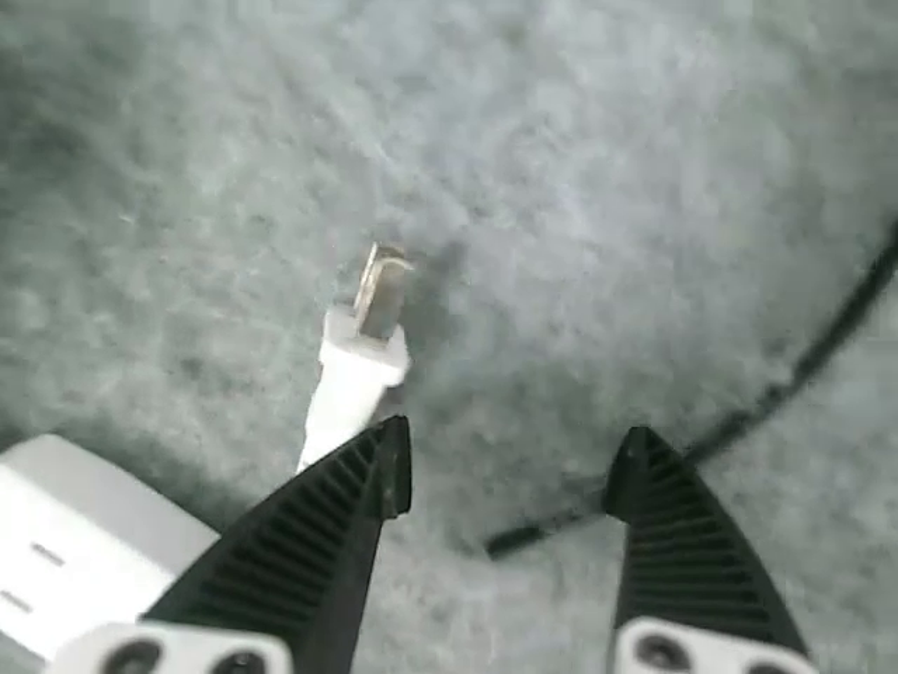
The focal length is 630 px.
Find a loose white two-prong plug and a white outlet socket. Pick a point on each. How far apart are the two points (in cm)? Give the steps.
Loose white two-prong plug: at (364, 353), depth ~ 11.6 cm
White outlet socket: at (62, 541), depth ~ 11.3 cm
Offset across the image ~ 6.3 cm
Depth offset = 11.6 - 11.3 = 0.3 cm
Distance = sqrt(offset across the image**2 + depth offset**2) = sqrt(6.3**2 + 0.3**2) = 6.3 cm
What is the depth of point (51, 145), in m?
0.114
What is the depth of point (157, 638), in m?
0.073
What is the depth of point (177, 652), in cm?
7.1
